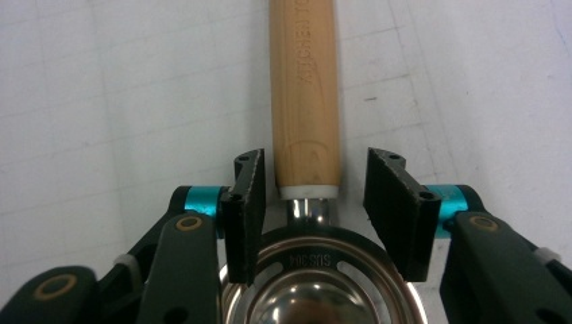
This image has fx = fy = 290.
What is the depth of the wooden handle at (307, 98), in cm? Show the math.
Actual size ≈ 2.3 cm
Edge pixels: (271, 100), (337, 97)
Apparent size = sqrt((337 - 271)^2 + (100 - 97)^2) = 66 px
Distance = focal length * actual size / apparent size = 290 * 2.3 / 66 = 10.1 cm
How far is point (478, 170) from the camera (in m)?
0.103
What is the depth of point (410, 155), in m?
0.105
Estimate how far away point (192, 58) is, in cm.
11.4
